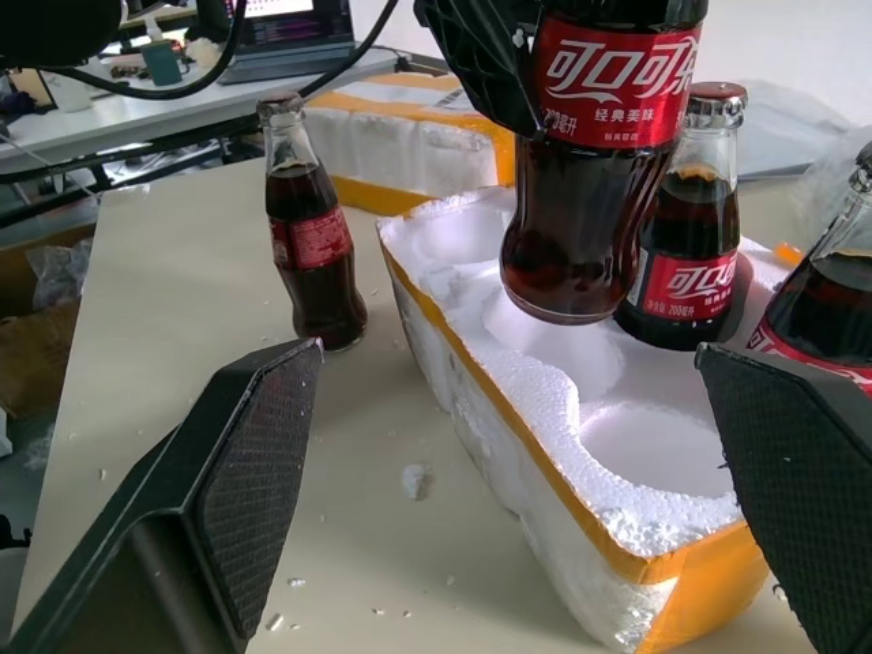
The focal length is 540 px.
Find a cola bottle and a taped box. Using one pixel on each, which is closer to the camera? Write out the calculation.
Cola bottle: at (314, 248), depth: about 34.6 cm
Taped box: at (570, 418), depth: about 20.3 cm
Depths: 20.3 < 34.6
Closer: taped box
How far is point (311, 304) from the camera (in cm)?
36.5
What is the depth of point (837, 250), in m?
0.187
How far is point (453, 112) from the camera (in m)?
0.510
